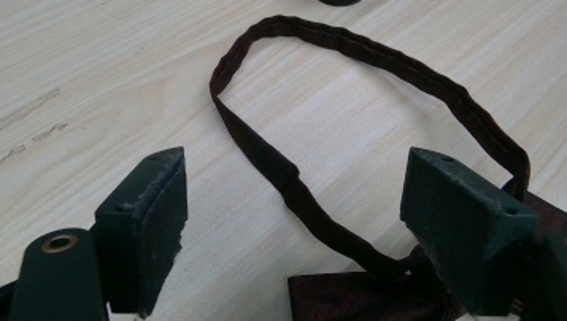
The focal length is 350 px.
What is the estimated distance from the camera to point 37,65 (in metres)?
0.200

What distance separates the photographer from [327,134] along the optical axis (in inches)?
6.96

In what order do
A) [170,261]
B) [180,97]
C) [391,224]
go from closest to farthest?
[170,261]
[391,224]
[180,97]

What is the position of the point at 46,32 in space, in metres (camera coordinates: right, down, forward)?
(-0.156, -0.084, 0.215)

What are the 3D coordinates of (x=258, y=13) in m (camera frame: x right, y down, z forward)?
(-0.017, -0.096, 0.222)

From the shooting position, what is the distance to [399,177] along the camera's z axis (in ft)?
0.544

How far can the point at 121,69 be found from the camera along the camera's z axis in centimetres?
19.9

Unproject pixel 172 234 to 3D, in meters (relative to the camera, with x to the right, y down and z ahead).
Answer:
(-0.028, 0.019, 0.087)

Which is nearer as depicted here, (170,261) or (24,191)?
(170,261)

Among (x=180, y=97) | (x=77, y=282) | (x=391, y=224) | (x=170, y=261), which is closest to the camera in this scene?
(x=77, y=282)

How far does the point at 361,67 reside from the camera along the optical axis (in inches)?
7.83

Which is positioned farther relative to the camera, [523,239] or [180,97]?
[180,97]

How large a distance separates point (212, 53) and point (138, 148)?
0.074 meters

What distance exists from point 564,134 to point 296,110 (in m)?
0.133

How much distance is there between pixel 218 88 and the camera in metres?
0.188

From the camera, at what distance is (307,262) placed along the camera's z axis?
5.76 inches

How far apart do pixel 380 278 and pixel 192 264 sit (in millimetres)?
76

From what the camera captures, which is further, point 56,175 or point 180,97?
point 180,97

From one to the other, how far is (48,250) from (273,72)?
0.508 ft

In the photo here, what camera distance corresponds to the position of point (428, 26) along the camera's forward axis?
0.216 metres

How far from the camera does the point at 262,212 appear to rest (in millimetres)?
157

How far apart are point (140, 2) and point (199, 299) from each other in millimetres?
199

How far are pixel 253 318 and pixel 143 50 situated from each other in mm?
166
